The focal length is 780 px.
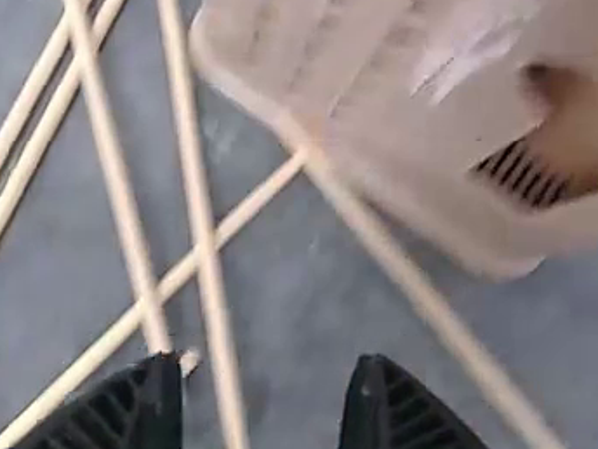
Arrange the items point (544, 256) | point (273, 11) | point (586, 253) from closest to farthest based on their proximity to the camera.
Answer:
point (273, 11) → point (544, 256) → point (586, 253)

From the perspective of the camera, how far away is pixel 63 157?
255mm

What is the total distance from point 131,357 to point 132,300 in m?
0.018

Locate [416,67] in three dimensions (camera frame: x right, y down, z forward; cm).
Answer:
(2.6, -3.6, 18.1)

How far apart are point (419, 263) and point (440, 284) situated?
10 millimetres

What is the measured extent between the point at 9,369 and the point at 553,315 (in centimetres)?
18.2

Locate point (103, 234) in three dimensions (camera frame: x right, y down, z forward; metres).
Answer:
(-0.064, 0.003, 0.252)

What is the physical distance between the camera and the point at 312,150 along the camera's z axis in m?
0.266

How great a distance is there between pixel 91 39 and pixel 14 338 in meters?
0.102

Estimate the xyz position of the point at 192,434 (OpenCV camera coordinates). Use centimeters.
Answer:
(-3.4, 6.6, 24.5)

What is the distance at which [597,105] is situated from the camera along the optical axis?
158mm

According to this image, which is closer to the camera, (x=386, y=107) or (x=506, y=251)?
(x=386, y=107)

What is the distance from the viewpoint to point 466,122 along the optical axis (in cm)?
19.0

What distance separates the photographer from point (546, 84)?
0.161 metres

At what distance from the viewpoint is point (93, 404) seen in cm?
11.4

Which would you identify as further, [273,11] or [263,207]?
[263,207]

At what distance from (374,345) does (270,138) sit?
0.257ft

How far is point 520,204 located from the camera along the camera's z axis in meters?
0.214

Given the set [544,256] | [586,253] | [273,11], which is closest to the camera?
[273,11]

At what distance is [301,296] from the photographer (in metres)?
0.261

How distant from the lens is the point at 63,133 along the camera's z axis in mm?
256

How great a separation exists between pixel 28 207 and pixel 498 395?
0.549 feet

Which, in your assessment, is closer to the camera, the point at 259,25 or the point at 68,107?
the point at 259,25
